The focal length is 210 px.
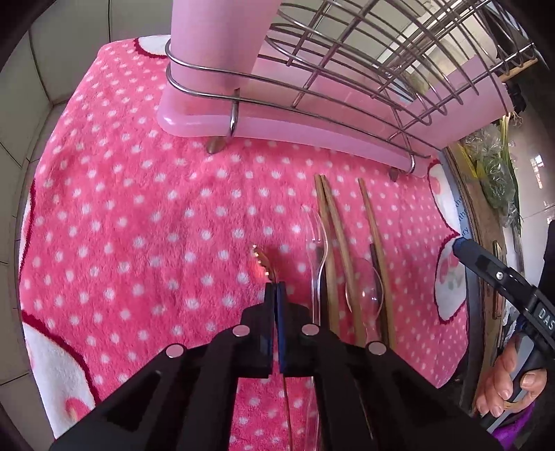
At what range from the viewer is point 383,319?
0.499 feet

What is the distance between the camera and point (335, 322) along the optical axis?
0.13 metres

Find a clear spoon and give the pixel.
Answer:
(365, 289)

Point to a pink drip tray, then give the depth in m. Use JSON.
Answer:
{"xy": [277, 125], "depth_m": 0.125}

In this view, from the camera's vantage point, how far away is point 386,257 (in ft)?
0.57

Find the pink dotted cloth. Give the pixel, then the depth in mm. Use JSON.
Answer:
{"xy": [138, 215], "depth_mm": 111}

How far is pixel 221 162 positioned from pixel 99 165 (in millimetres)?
92

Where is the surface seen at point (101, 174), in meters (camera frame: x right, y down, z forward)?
(-0.120, -0.042, 0.105)

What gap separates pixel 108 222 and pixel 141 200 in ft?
0.09

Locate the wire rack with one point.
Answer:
(347, 69)

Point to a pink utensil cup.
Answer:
(218,37)

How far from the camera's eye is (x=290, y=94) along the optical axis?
12.2 centimetres

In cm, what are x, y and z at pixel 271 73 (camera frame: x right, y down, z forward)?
(-0.4, -12.5, 13.0)

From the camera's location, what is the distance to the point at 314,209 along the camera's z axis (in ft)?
0.52

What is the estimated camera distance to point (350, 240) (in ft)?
0.53

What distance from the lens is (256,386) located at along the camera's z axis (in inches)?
4.43

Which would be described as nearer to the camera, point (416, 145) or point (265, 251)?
point (265, 251)

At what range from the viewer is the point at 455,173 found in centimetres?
27.8

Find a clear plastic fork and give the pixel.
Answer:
[317, 239]

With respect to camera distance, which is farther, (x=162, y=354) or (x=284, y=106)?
(x=284, y=106)

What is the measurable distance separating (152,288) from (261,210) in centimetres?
8.5

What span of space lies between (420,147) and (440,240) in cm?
12.6
